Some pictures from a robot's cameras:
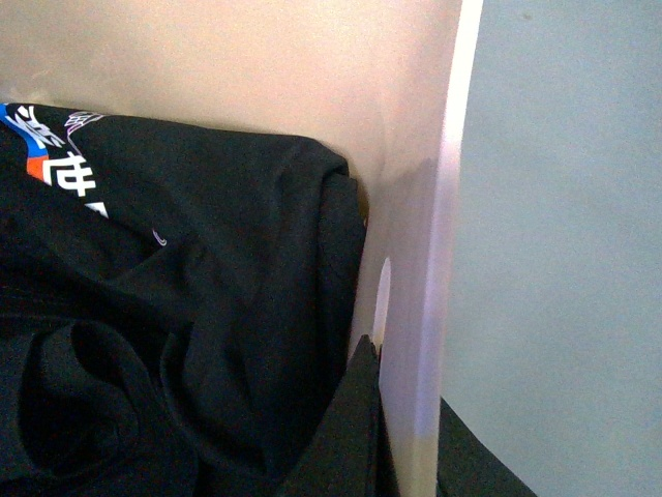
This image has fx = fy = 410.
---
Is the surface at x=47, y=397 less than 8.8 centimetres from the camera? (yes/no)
no
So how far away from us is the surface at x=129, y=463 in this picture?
Its depth is about 19.5 centimetres.
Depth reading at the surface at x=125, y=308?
It's roughly 22.7 centimetres from the lens.
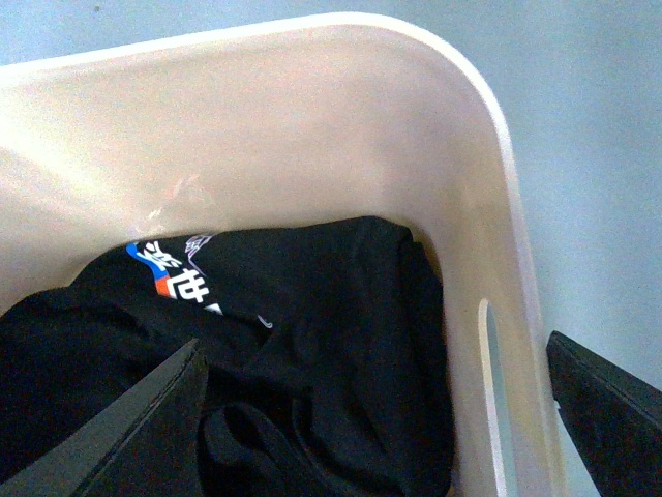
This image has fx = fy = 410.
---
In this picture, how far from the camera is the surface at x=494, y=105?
The camera is 11.0 centimetres from the surface at x=494, y=105.
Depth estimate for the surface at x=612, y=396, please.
The surface at x=612, y=396 sits about 7.8 centimetres away.
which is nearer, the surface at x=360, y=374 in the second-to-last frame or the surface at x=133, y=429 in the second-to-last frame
The surface at x=360, y=374 in the second-to-last frame is in front.
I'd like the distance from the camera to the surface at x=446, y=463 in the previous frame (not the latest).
6.2 centimetres or so.
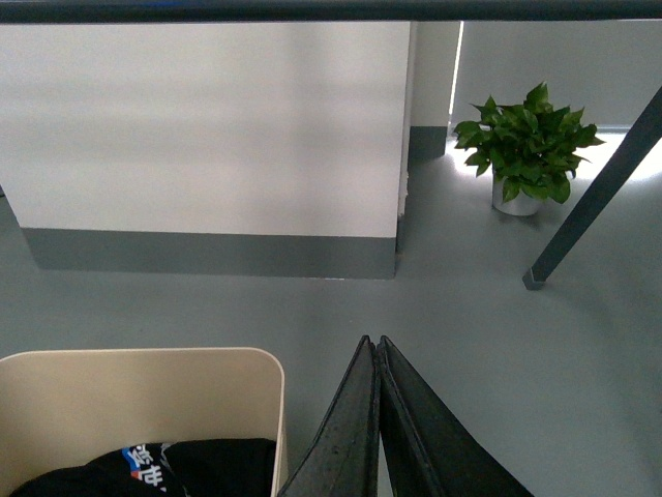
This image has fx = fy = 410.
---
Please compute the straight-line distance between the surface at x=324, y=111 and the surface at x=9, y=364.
61.2 centimetres
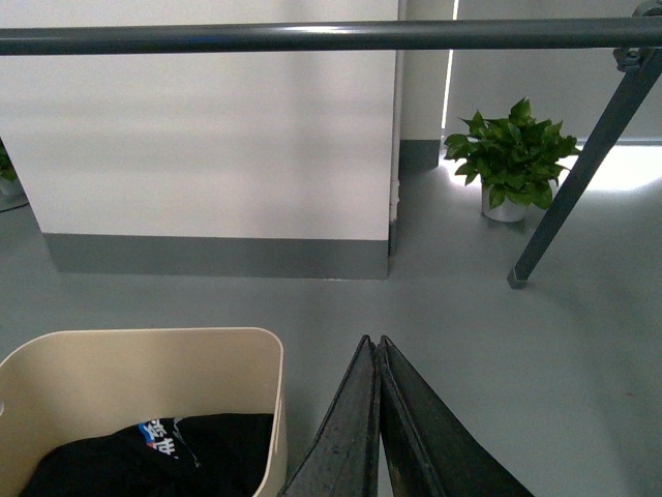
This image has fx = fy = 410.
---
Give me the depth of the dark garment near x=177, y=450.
Depth: 59.5 centimetres.
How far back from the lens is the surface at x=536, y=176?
I'd say 119.7 centimetres.
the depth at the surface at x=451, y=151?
Around 127.1 centimetres.
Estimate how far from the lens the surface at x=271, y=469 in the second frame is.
23.5 centimetres, roughly.
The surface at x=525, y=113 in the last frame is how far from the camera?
125.0 centimetres or so.
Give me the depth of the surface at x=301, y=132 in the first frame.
It's 20.3 centimetres away.
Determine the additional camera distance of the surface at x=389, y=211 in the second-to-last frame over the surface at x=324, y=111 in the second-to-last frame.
My estimate is 11.9 centimetres.
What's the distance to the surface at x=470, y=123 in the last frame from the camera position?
133.1 centimetres or so.
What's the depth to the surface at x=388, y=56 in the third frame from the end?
12.6 centimetres from the camera.
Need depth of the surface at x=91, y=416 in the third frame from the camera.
The depth is 54.0 centimetres.
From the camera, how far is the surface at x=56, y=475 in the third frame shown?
The depth is 52.4 centimetres.
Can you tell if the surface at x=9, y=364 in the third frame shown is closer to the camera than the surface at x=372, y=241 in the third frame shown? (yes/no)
yes
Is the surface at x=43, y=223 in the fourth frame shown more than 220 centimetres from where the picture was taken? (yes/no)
no
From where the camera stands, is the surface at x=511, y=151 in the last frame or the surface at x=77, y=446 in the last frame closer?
The surface at x=77, y=446 in the last frame is in front.
